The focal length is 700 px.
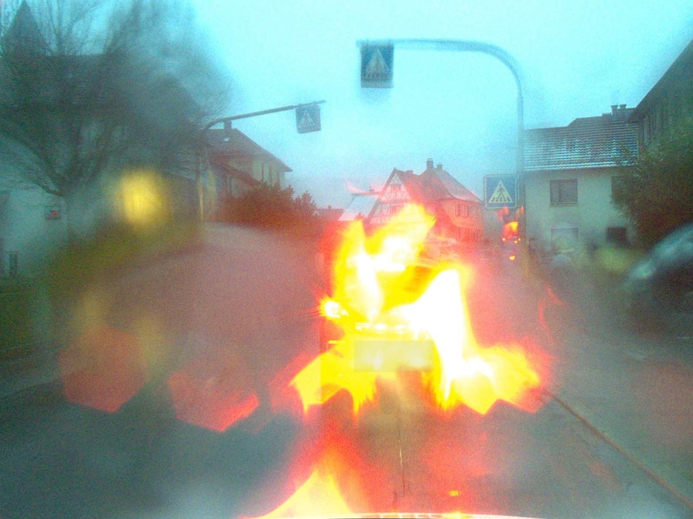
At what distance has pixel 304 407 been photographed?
7.24m

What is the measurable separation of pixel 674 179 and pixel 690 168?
0.44 metres

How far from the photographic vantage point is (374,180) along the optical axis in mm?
7088

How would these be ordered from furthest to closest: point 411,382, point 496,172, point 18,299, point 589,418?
point 496,172, point 18,299, point 411,382, point 589,418

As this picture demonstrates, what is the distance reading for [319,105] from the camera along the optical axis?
78.0 feet

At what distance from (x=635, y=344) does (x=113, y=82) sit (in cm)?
1207

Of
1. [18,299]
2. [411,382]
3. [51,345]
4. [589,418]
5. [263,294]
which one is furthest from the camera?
[263,294]

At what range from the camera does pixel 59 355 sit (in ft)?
33.2

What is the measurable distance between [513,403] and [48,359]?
253 inches

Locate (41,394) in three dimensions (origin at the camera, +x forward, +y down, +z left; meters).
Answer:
(10.13, 1.83, 4.30)

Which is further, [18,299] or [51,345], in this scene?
[51,345]

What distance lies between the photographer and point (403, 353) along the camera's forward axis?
7.13m

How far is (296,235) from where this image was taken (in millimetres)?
34426

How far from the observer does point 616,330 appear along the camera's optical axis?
478 inches

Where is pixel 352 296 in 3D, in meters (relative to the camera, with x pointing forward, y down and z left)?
(7.30, 0.37, -0.06)

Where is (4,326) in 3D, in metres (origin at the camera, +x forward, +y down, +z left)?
(9.33, 0.83, 4.44)

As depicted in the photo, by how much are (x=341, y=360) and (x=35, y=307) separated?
17.7 ft

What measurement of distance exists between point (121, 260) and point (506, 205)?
18328mm

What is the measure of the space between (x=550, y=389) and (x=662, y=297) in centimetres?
514

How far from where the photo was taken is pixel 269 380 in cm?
858

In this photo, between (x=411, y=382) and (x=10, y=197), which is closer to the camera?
(x=411, y=382)

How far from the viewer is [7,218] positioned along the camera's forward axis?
30134mm
